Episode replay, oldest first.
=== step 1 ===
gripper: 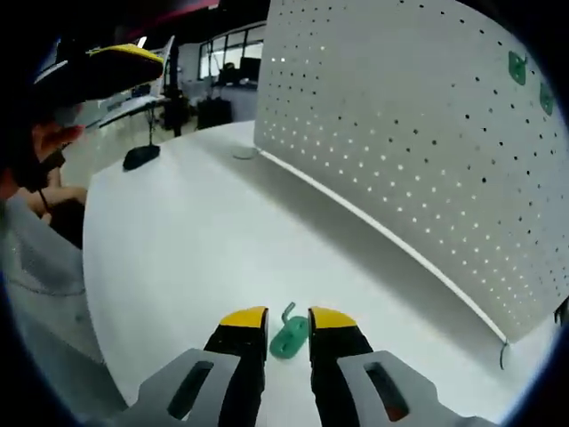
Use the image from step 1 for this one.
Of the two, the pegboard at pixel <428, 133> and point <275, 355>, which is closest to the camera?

point <275, 355>

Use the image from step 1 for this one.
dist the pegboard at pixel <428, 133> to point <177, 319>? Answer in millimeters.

324 mm

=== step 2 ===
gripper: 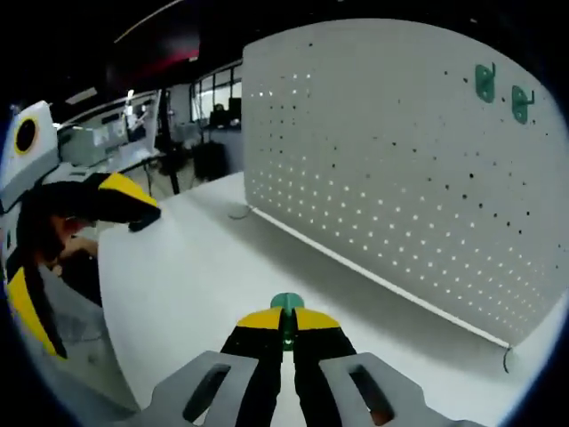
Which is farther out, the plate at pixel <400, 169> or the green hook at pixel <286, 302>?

the plate

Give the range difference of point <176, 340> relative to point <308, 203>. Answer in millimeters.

-140 mm

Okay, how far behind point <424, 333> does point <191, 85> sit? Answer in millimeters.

3546 mm

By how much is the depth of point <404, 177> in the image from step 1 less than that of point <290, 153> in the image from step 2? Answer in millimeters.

94 mm

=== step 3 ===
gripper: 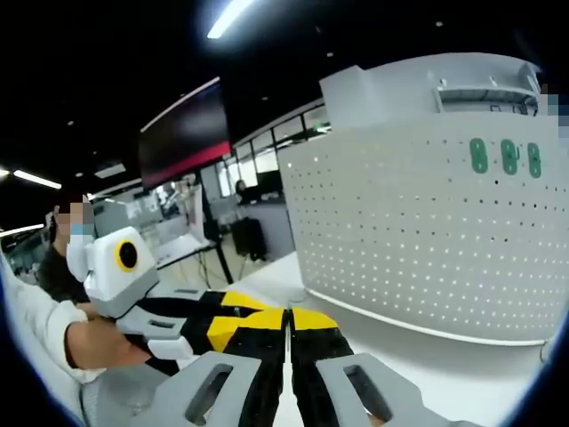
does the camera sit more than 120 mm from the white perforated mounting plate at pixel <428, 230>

yes

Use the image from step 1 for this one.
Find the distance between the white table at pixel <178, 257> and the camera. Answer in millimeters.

184 mm

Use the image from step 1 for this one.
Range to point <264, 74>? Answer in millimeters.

273 mm

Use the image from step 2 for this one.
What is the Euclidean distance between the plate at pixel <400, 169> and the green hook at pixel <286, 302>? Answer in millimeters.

190 mm

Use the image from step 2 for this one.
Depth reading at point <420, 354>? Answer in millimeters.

155 mm

